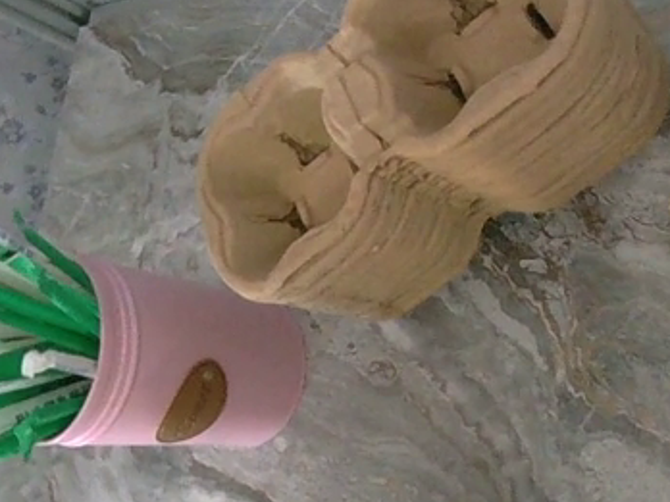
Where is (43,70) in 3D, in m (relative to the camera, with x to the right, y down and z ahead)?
(-0.299, -0.185, 0.806)

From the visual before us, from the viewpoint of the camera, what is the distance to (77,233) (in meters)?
0.702

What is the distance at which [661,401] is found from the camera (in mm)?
352

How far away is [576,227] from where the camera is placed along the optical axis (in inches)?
15.71

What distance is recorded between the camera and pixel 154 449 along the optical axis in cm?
57.6

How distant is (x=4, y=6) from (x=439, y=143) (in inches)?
24.09

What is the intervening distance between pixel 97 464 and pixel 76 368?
295 millimetres

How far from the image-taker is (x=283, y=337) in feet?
1.608

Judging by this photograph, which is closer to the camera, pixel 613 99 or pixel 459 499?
pixel 613 99

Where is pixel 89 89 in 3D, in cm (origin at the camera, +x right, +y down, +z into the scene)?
(-23.1, -15.2, 73.8)

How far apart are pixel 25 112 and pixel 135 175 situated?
208mm

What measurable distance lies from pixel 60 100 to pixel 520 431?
63.2cm

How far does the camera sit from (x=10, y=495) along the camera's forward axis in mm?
687

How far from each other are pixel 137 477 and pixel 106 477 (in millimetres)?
39

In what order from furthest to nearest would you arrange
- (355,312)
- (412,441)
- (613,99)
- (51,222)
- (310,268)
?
1. (51,222)
2. (412,441)
3. (355,312)
4. (310,268)
5. (613,99)

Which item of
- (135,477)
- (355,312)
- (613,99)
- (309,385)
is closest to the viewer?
(613,99)

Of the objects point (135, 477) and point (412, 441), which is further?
point (135, 477)

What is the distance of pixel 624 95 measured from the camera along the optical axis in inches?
12.18

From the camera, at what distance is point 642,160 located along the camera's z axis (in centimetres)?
38.5

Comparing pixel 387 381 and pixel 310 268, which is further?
pixel 387 381

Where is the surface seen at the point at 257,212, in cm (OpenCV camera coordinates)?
(-4.0, -1.9, 39.4)

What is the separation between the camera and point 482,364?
0.418 metres

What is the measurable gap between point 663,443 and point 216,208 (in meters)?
0.249
